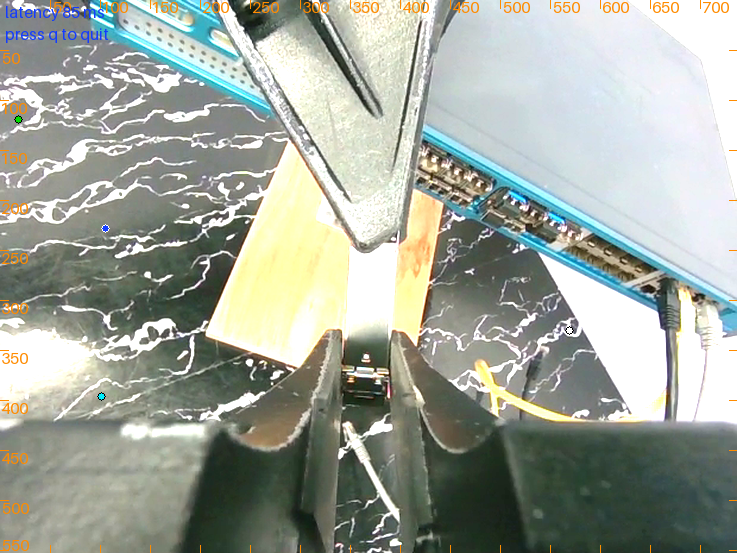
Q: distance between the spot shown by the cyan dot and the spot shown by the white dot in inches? Approximately 22.7 inches.
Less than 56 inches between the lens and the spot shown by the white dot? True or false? True
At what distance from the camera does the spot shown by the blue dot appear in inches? Depth: 18.8 inches.
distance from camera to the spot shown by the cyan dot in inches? Approximately 16.4 inches.
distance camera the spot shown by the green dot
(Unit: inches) The spot shown by the green dot sits about 19.2 inches away.
